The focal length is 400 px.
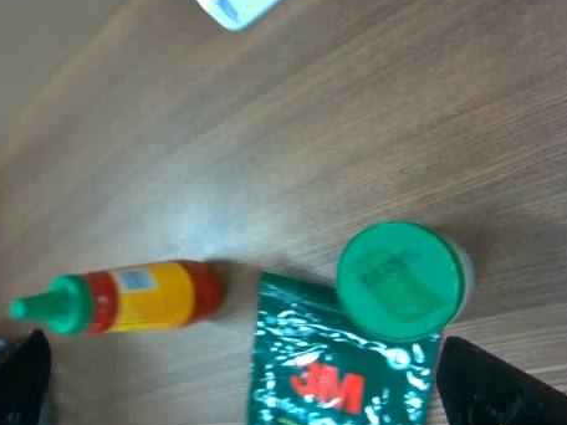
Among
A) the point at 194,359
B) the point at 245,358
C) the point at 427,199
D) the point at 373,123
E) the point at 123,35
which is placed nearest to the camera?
the point at 427,199

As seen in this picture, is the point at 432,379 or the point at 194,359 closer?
the point at 432,379

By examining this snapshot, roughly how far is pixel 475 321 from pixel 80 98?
0.53 m

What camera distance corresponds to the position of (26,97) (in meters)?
0.59

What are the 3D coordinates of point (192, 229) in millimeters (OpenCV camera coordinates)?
(-95, 17, 411)

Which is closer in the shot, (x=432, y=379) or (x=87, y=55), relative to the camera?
(x=432, y=379)

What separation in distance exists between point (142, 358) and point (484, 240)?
1.161 ft

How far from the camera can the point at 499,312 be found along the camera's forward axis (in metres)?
0.28

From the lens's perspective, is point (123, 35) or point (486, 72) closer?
point (486, 72)

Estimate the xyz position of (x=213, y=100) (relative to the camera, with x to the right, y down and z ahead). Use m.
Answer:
(-0.073, -0.117, 0.411)

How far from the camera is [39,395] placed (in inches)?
3.43

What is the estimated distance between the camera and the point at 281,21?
37.9cm

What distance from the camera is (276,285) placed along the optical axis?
0.34 meters

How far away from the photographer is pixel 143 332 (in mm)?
433

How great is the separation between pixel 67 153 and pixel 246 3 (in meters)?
0.33

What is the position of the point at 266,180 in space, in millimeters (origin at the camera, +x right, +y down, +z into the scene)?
(-16, -29, 371)

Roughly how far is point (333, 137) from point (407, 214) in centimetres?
8.8

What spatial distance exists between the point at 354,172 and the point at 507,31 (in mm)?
139

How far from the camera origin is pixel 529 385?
0.07 m

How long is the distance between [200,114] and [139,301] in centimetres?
21.0

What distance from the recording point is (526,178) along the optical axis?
0.903 feet

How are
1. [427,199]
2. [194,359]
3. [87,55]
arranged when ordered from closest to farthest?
[427,199], [194,359], [87,55]

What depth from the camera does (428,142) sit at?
0.31m
